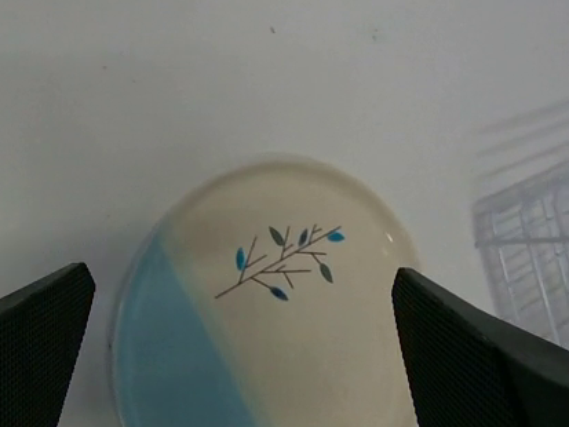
Input: For alignment with the sprig drawing, is a rightward move of the end effector required? True or false?
Output: True.
Input: If I wanted my jaws lined up with the plate located at x=259, y=387, how far would I slide sideways? Give it in inches.
Output: 0.2 in right.
Input: How far ahead of your fingertips is the sprig drawing, counting only the way the gripper faces? Give it in inches.
Output: 3.6 in.
Input: How far to go forward till I'm level with the plate located at x=259, y=387? Give it in inches.
Output: 1.4 in.
